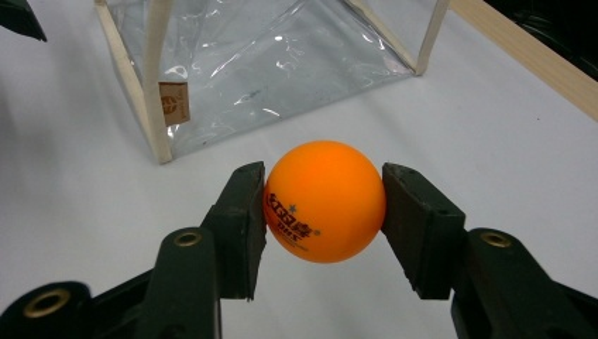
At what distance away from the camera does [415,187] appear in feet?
0.261

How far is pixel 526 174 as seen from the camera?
243mm

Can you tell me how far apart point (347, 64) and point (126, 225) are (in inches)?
9.10

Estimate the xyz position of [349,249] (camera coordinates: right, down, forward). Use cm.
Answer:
(1.3, 2.0, 7.8)

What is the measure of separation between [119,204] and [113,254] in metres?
0.034

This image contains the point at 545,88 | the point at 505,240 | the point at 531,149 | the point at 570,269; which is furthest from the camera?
the point at 545,88

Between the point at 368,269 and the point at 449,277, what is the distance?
0.417ft

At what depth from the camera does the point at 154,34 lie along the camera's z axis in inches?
6.34

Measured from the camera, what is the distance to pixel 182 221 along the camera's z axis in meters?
0.199

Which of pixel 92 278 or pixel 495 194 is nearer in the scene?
pixel 92 278

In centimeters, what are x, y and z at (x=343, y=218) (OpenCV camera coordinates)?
(1.1, 1.2, 7.4)

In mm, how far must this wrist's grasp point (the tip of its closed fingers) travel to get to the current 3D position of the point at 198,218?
118

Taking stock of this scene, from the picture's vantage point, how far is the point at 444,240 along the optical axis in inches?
2.73

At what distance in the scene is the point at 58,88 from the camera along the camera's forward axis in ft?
0.807

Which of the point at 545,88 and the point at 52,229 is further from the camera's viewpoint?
the point at 545,88

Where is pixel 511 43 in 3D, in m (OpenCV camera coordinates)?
(0.261, -0.155, 0.370)

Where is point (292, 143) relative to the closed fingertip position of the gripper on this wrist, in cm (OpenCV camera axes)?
(-1.3, -2.9, 12.7)

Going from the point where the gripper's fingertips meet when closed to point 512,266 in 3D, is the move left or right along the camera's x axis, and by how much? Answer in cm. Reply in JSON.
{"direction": "right", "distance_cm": 3.2}

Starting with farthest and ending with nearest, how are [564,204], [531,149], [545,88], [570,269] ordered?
[545,88] → [531,149] → [564,204] → [570,269]

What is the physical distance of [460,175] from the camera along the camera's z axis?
23.7 cm

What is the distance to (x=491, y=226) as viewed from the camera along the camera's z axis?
21.6cm

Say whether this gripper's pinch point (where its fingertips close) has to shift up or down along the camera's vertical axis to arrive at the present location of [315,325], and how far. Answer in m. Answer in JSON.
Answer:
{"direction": "down", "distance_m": 0.081}

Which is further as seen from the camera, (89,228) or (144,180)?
(144,180)

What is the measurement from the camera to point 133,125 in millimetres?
235

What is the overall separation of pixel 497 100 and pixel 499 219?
0.414 ft

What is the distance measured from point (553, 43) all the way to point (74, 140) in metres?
1.868

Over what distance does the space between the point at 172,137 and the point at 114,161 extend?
4.3cm
